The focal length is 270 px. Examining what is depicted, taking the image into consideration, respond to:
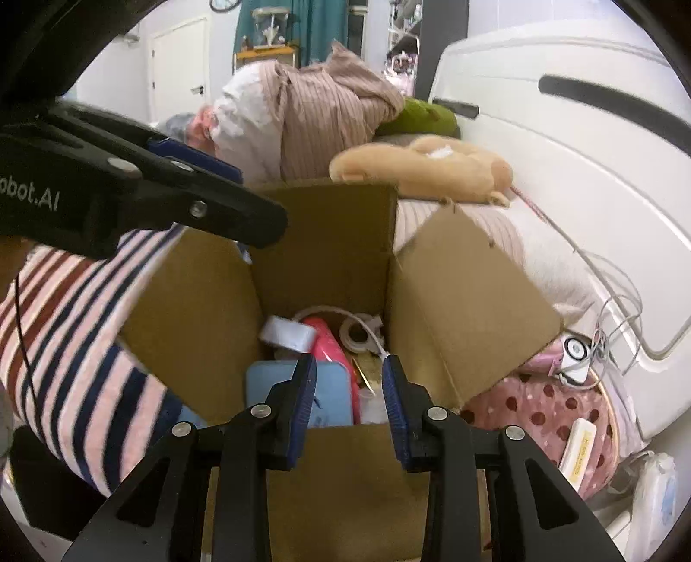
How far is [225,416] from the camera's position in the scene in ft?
0.47

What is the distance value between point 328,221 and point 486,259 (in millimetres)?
124

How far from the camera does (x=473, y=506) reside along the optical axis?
0.04m

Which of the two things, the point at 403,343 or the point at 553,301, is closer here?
the point at 403,343

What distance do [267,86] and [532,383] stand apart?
702 mm

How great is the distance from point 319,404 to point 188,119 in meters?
0.73

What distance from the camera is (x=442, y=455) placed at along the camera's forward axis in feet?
0.19

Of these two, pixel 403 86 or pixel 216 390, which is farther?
pixel 403 86

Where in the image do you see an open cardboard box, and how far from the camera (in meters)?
[327, 234], 0.217 meters

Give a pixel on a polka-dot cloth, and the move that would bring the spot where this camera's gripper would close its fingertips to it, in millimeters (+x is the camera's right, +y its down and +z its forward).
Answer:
(540, 411), offset (215, 92, 85)

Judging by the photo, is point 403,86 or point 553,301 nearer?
point 553,301

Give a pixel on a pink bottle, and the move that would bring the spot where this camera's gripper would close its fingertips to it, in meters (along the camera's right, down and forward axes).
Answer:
(331, 349), offset (-0.013, 0.014, 0.116)

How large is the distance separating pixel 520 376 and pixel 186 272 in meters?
0.33

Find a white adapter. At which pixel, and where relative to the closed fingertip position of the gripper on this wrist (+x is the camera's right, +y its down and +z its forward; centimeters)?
(287, 333), offset (-5.5, 0.0, 11.9)

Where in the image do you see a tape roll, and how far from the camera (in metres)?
[357, 335], 0.282 metres

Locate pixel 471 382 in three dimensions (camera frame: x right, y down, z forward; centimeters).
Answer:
(6.8, 4.7, 12.7)

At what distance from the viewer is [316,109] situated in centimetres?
47.6

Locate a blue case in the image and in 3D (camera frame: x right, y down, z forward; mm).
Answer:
(333,395), at (-8, 75, 191)

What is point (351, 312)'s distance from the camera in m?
0.27

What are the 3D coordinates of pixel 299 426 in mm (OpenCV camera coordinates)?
(-14, 42, 77)

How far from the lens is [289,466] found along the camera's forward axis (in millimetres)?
63

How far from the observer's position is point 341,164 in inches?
16.47

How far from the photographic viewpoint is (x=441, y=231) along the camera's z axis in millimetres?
192
